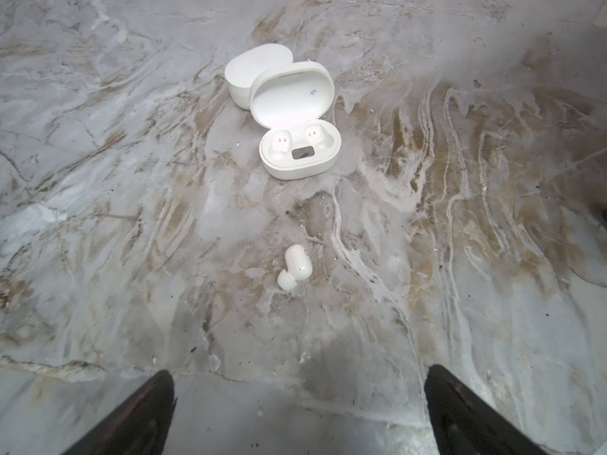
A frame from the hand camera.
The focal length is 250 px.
Question: i need the depth for the loose earbud near (294,266)
(Unit: millimetres) Reply in plain English.
Answer: It's 153 millimetres away.

Question: What distance separates the marble bench near (96,236) from the loose earbud near (294,266), in millimetres? Reply in plain English.
Answer: 147 millimetres

Question: is the marble bench near (96,236) closer than 90 millimetres to the camera
Answer: No.

Question: From this vantage point, how far off is the spot at pixel (52,24), in millimetres? Reply in plain English.
Answer: 292 millimetres from the camera.

